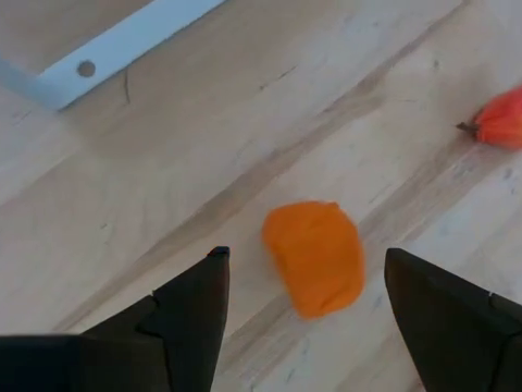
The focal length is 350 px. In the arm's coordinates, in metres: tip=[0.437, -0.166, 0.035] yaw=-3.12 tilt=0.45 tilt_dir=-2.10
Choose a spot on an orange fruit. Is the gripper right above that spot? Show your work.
Orange fruit: pixel (314, 258)
Spot straight below the gripper: (298, 258)
Error right in the picture ≈ 0.006 m
Error up in the picture ≈ -0.001 m
Picture right, in the arm's axes = (cos(yaw), sin(yaw)) = (cos(-3.12), sin(-3.12)) = (-1.000, -0.022)
Picture up, in the arm's axes = (-sin(yaw), cos(yaw)) = (0.022, -1.000)
Move = error right × picture right + error up × picture up = 0.006 × (-1.000, -0.022) + (-0.001) × (0.022, -1.000) = (-0.006, 0.001) m
Goal = tip + move = (0.437, -0.166) + (-0.006, 0.001) = (0.431, -0.165) m
Length of the move = √((-0.006)² + 0.001²) = 0.006 m
Lined up (within 0.02 m)? 0.006 < 0.02, so yes
